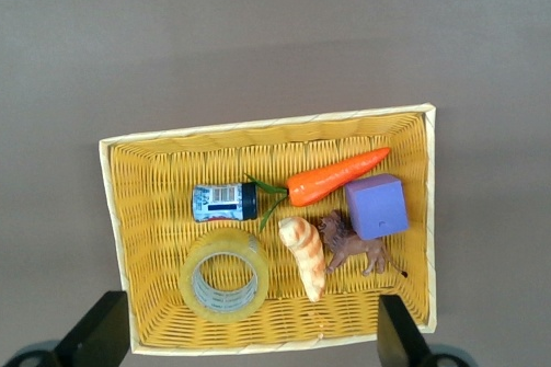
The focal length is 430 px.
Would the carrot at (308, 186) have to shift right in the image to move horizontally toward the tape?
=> no
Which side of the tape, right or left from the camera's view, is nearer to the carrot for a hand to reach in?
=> right
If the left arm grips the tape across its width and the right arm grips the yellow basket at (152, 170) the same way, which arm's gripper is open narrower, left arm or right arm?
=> left arm
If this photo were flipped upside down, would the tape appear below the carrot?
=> no
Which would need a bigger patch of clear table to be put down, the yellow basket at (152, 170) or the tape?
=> the yellow basket
